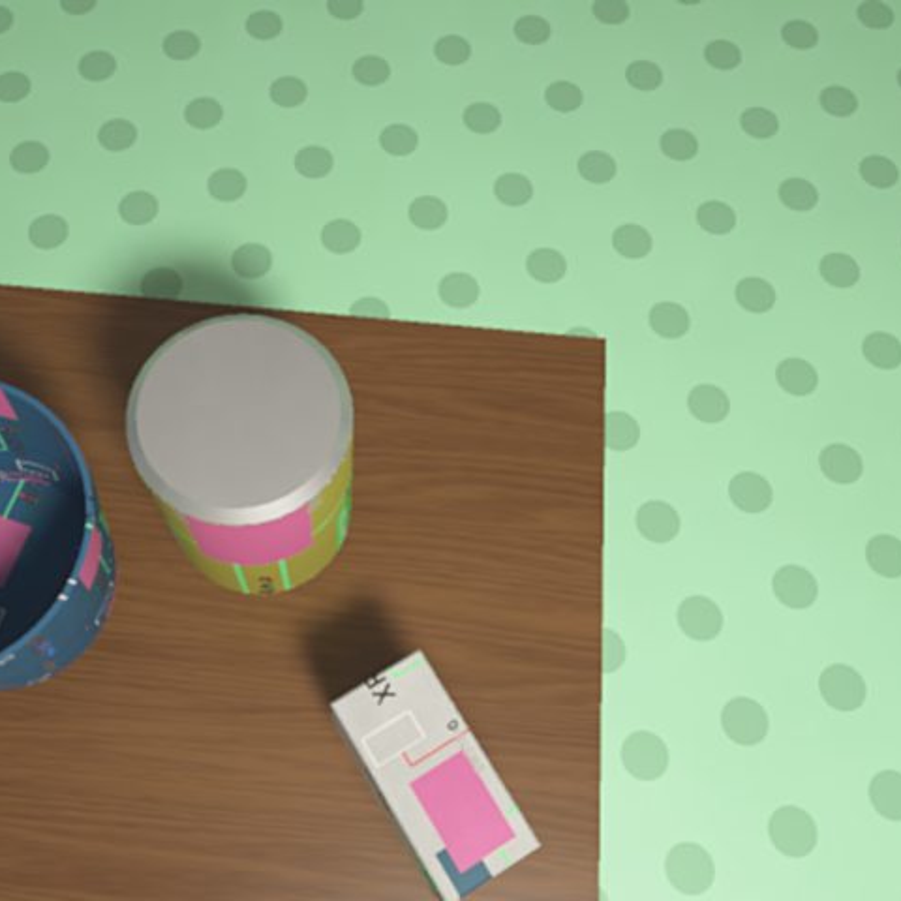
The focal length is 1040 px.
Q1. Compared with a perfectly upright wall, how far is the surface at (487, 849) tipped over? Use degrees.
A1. 90

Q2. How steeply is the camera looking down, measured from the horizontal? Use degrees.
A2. 69

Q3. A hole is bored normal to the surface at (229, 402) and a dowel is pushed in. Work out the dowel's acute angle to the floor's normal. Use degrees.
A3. 0

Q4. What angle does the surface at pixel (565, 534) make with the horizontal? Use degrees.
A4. 0

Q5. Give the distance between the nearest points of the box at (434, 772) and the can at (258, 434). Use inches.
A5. 2

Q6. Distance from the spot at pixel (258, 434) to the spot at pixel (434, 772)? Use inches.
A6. 5

